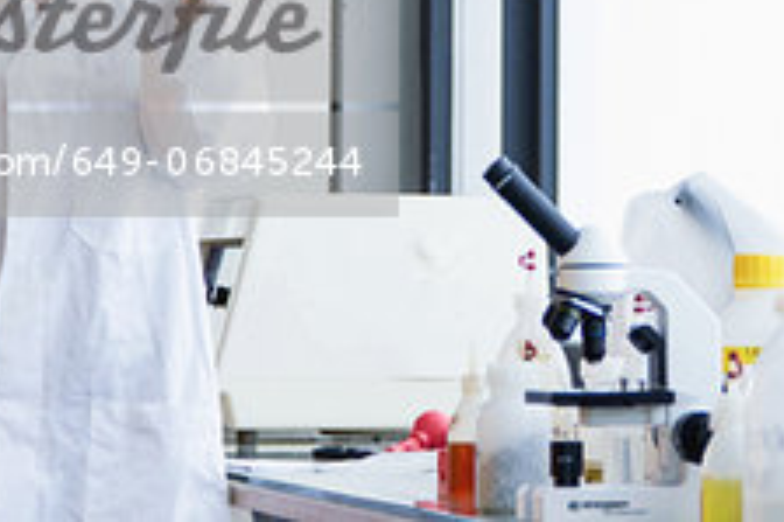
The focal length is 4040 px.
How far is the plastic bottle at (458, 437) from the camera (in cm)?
368.0
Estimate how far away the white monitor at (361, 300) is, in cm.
455.9
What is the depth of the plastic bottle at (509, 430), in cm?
360.0
